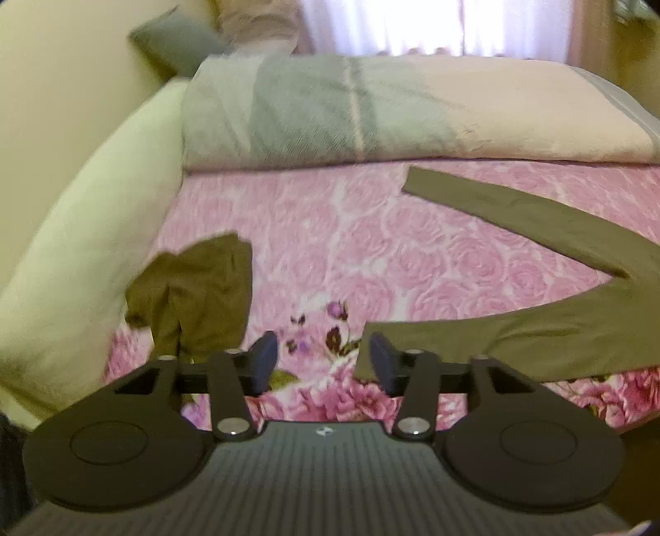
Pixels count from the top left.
**Okay, pixel 479,327 versus pixel 315,277: which one's closer to the camera? Answer in a sentence.**
That would be pixel 479,327.

**How far is pixel 250,14 from pixel 479,327? Measure in inches. Tell me briefly.**
Somewhere around 72.3 inches.

**Check whether the distance from the camera to pixel 229,52 is below 20 inches.**
Nope.

**Determine whether pixel 250,14 is located at a distance greater than 30 inches from the camera.**
Yep.

**What's the length of the vector from pixel 97,133 to pixel 315,277? Measure in inches. Answer in a sentence.**
I'd say 34.2 inches.

**Please report the distance between the lens and pixel 97,133. Measure in inches. Tell me briefly.**
Roughly 29.2 inches.

**Find the depth of pixel 140,267. Measure in inches. Tell me briefly.**
Roughly 29.2 inches from the viewpoint.

